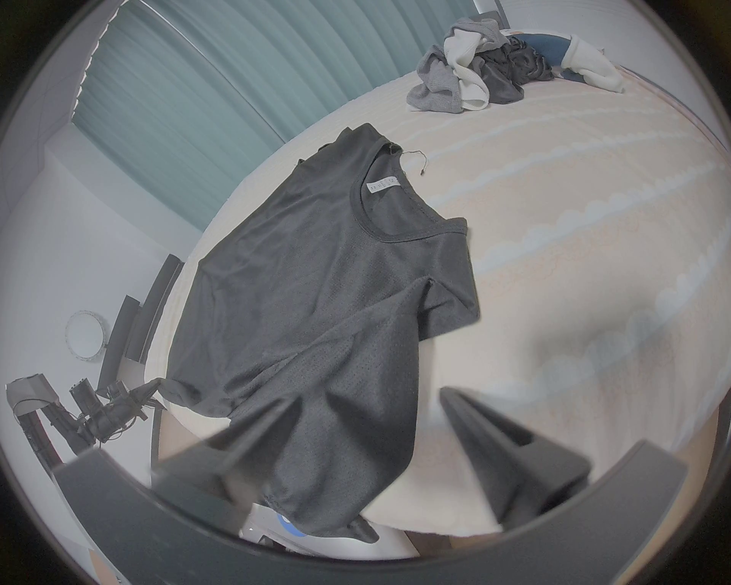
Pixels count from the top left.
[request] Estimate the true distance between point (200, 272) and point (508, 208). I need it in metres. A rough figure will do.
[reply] About 0.64 metres
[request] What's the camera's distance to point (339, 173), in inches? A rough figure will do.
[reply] About 10 inches
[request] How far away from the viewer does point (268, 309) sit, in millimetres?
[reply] About 194 millimetres
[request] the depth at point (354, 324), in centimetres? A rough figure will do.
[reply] About 15 centimetres
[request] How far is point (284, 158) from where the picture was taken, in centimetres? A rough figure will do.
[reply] About 68 centimetres
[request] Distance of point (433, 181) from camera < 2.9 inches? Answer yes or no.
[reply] No
